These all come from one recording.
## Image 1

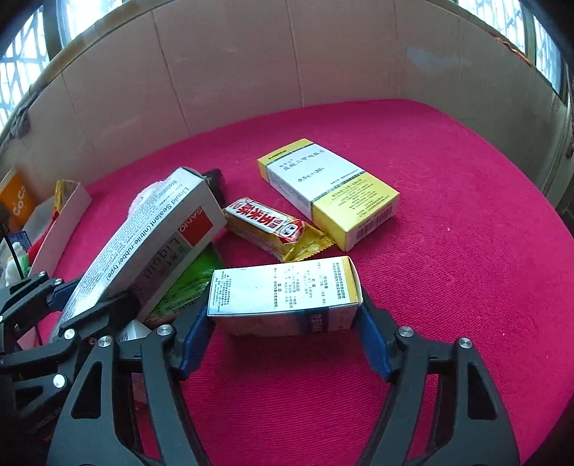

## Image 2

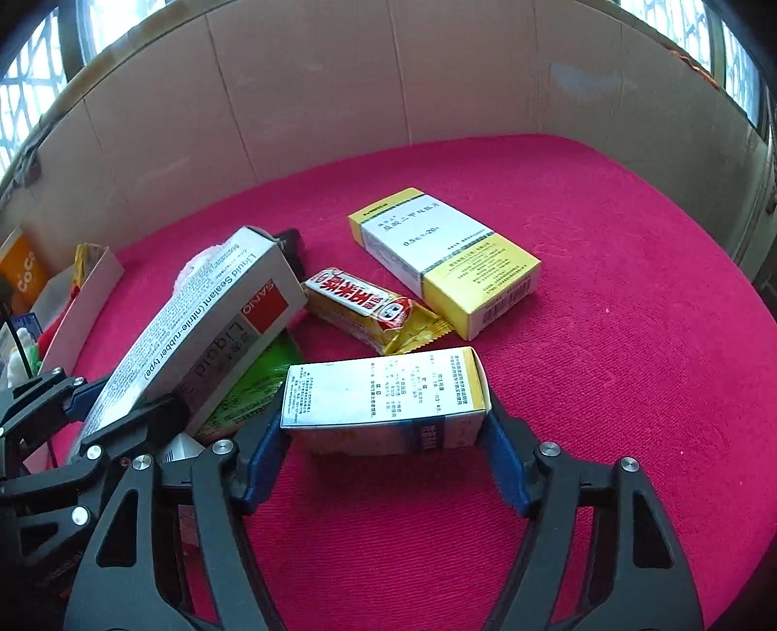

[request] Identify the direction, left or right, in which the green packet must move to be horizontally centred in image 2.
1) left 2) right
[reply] 2
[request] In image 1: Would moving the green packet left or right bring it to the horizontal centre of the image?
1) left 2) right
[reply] 2
